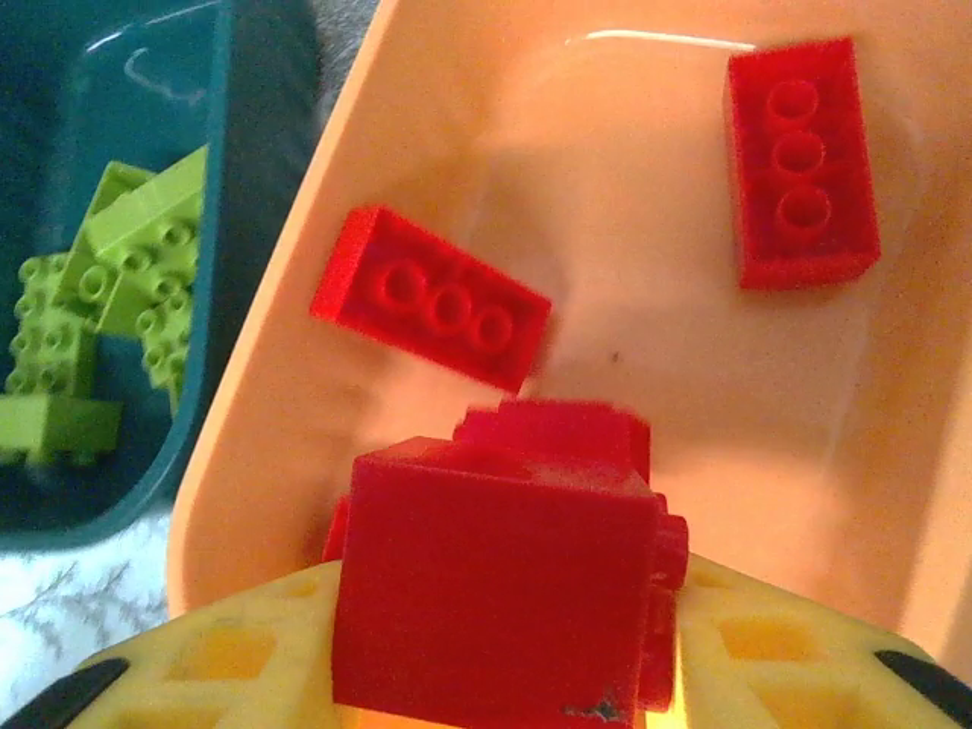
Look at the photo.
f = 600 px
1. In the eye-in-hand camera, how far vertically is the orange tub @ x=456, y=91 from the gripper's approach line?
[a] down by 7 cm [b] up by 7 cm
b
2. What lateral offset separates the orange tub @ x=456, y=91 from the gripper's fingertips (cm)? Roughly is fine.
Left by 1 cm
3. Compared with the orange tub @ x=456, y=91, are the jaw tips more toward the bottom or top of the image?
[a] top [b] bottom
b
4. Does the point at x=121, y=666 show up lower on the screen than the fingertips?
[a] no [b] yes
b
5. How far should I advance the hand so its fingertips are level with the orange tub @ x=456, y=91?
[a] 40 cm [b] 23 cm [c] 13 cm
c
